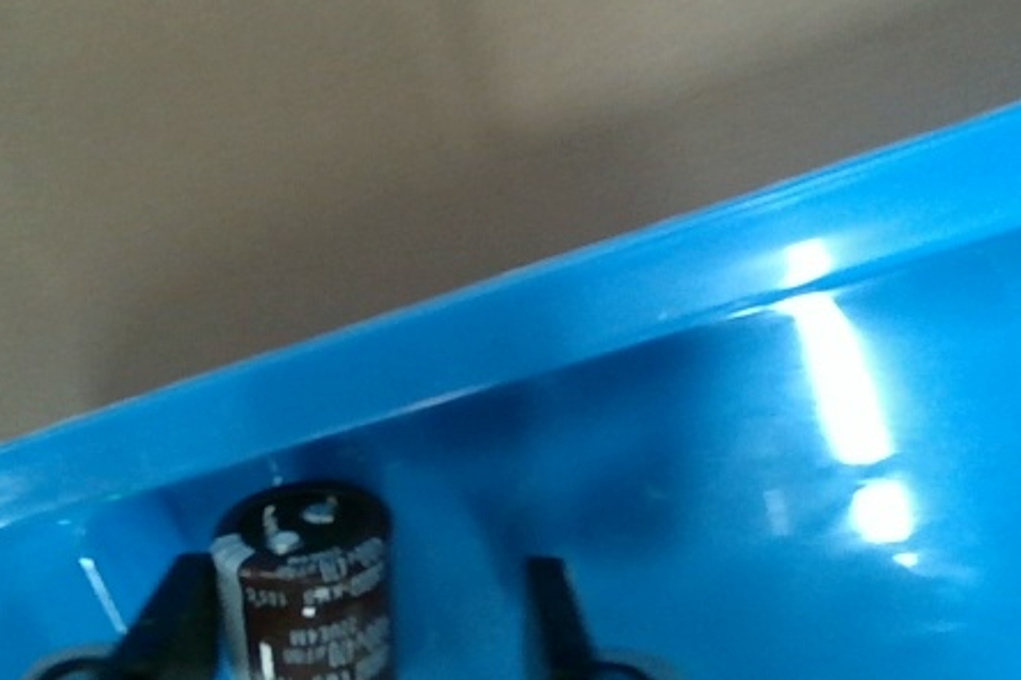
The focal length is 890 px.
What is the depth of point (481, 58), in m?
0.139
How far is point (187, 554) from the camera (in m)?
0.162
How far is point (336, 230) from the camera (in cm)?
15.1
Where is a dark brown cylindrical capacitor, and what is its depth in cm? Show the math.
Position in the image: (302, 552)
Opposite edges: (229, 645), (392, 639)
Size in pixels = √((392 − 229)² + (645 − 639)²) = 163 px
True size ≈ 2.7 cm
Distance from the camera = focal length × true size ÷ size in pixels = 890 × 2.7 ÷ 163 = 14.7 cm
